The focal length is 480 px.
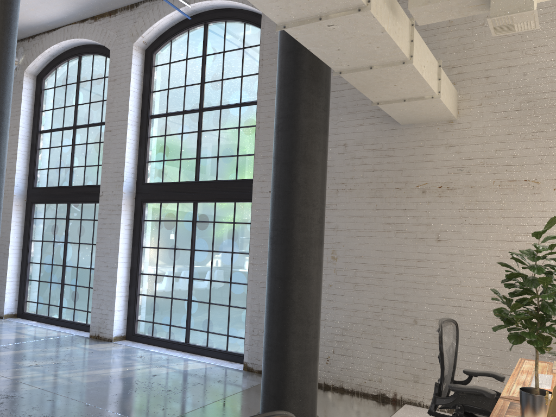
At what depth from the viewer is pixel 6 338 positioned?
24.1ft

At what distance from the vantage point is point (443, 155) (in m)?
5.08

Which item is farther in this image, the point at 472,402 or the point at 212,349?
the point at 212,349

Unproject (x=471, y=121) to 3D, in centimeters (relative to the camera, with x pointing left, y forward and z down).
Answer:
(-199, 496, -97)

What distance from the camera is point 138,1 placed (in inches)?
305

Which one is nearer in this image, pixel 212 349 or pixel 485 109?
pixel 485 109

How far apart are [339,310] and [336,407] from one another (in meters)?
1.09

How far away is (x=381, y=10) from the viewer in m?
3.00

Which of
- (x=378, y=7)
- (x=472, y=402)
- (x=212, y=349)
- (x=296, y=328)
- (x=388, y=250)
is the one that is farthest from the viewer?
(x=212, y=349)

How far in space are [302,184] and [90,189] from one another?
5.36m

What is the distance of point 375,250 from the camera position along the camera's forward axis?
5.38 metres

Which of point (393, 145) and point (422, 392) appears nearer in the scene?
point (422, 392)

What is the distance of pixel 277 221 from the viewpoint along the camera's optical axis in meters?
4.41

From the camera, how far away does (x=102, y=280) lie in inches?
302

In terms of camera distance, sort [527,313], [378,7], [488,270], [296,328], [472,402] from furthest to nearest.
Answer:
[488,270]
[296,328]
[472,402]
[378,7]
[527,313]

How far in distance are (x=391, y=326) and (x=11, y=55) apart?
4.38m

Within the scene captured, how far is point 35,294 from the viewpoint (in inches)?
358

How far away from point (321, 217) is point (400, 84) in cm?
135

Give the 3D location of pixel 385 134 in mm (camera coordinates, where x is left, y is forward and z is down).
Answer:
(-1210, 5432, -920)

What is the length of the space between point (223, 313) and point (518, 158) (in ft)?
13.9

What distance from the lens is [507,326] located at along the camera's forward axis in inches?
98.4

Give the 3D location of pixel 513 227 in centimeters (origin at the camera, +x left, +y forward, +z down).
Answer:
(-229, 468, 12)

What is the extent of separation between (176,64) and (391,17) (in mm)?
5201
